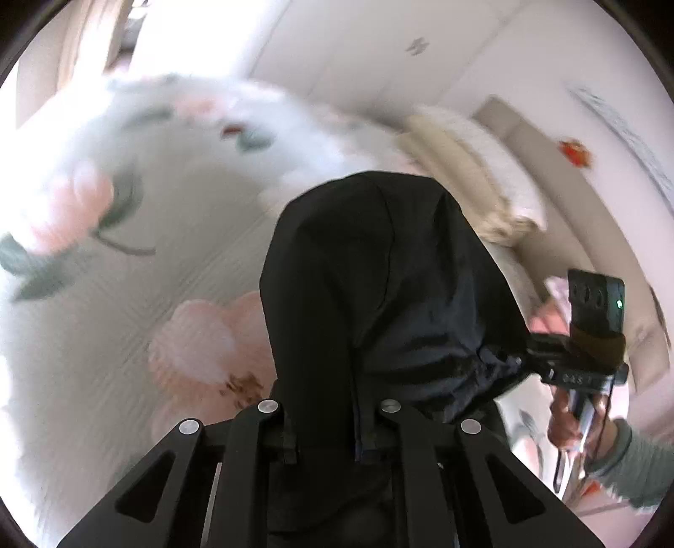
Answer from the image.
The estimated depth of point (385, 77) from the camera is 133.8 cm.
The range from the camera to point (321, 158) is 54.1 cm.
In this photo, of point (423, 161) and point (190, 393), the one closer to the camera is point (190, 393).
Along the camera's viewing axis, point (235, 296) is 26.0 cm out.
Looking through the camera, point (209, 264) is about 26.3 cm away.
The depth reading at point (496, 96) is 107.4 cm.
